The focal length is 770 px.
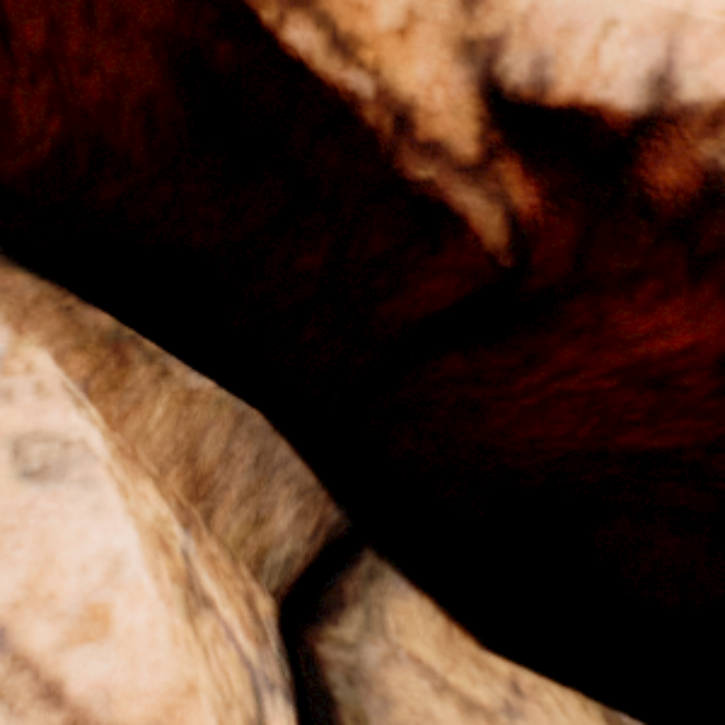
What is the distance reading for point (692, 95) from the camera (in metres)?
3.78

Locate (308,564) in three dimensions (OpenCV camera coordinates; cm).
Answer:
(-35, 120, 461)

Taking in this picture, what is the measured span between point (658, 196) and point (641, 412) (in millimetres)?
1304

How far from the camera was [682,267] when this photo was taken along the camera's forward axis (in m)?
3.92

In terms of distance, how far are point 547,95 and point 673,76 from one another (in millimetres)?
559

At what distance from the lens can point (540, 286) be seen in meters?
3.97

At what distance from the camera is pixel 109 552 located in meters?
3.12

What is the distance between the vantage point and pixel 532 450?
516 centimetres

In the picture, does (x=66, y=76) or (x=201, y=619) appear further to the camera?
(x=66, y=76)

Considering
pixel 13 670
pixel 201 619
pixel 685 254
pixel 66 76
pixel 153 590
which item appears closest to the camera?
pixel 13 670

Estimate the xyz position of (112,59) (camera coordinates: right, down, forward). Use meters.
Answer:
(-1.21, -1.46, 3.56)

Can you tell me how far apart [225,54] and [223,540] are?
2.52 meters

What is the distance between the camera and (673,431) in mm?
4666

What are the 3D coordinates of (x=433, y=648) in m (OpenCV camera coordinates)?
(0.41, 1.79, 4.98)

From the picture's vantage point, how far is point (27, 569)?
298 centimetres

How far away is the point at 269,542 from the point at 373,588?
0.82 m

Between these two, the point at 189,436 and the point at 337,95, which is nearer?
the point at 337,95

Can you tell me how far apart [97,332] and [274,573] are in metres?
1.71

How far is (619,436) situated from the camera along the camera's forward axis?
4.82m

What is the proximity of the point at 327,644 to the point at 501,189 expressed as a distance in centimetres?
268

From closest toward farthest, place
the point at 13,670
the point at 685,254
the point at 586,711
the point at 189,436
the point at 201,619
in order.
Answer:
the point at 13,670, the point at 201,619, the point at 685,254, the point at 189,436, the point at 586,711

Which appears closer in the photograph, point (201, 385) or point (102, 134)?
point (102, 134)

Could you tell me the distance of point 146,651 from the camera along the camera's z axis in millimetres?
2914
